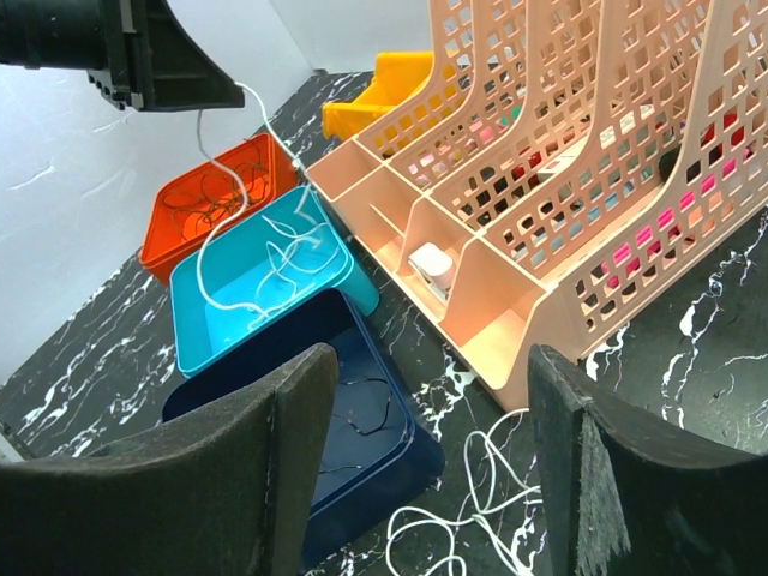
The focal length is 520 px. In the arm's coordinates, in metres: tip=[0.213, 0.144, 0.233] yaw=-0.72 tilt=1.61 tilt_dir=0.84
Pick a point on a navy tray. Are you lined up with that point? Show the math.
Navy tray: at (396, 455)
Spot straight below the gripper: (582, 560)
Gap right in the picture ≈ -0.098 m
Gap up in the picture ≈ 0.059 m
Picture right, in the arm's axes = (cos(yaw), sin(yaw)) = (cos(-0.72), sin(-0.72)) = (0.752, -0.659)
Picture up, in the arm's axes = (-sin(yaw), cos(yaw)) = (0.659, 0.752)
Move = gap right × picture right + gap up × picture up = -0.098 × (0.752, -0.659) + 0.059 × (0.659, 0.752) = (-0.035, 0.109) m
New position = tip + move = (0.213, 0.144) + (-0.035, 0.109) = (0.178, 0.253) m
Length of the move = √((-0.035)² + 0.109²) = 0.114 m
Lined up (within 0.02 m)? 0.114 ≥ 0.02, so no
